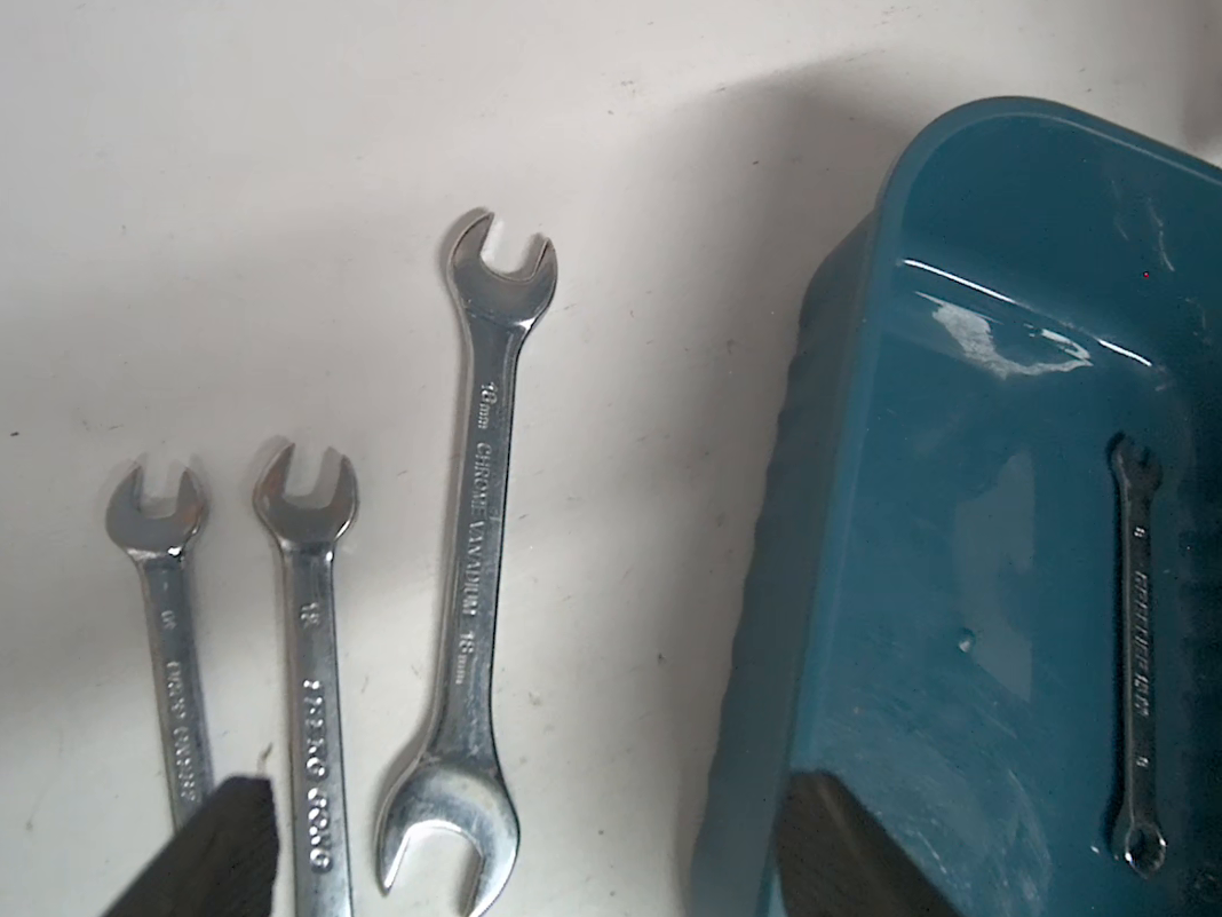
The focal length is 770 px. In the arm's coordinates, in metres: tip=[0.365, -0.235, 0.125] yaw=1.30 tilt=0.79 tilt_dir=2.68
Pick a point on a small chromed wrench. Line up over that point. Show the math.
Small chromed wrench: pixel (449, 795)
Spot straight below the gripper: (456, 711)
Gap right in the image ~ -0.001 m
Gap up in the image ~ -0.018 m
Image right, in the arm's axes = (cos(yaw), sin(yaw)) = (cos(1.30), sin(1.30)) = (0.267, 0.964)
Image up, in the arm's axes = (-sin(yaw), cos(yaw)) = (-0.964, 0.267)
Move = gap right * image right + gap up * image up = -0.001 * (0.267, 0.964) + (-0.018) * (-0.964, 0.267) = (0.017, -0.006) m
Goal = tip + move = (0.365, -0.235) + (0.017, -0.006) = (0.382, -0.241) m
Distance to move = sqrt(0.017**2 + (-0.006)**2) = 0.018 m
Already lined up (within 0.02 m)? 0.018 < 0.02, so yes
